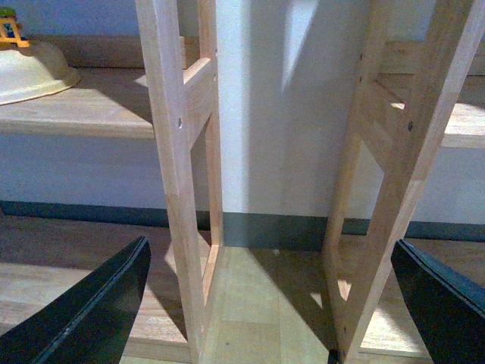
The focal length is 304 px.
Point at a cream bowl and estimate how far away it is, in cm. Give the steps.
Location: (31, 73)
Edge pixels: (29, 47), (41, 96)
Apparent size = √((41 - 29)² + (96 - 47)²) = 50 px
Real size ≈ 6.5 cm
Depth = focal length · real size / apparent size = 304 · 6.5 / 50 = 39.5 cm
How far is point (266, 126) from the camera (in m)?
0.604
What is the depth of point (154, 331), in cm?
53.3
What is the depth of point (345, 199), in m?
0.622
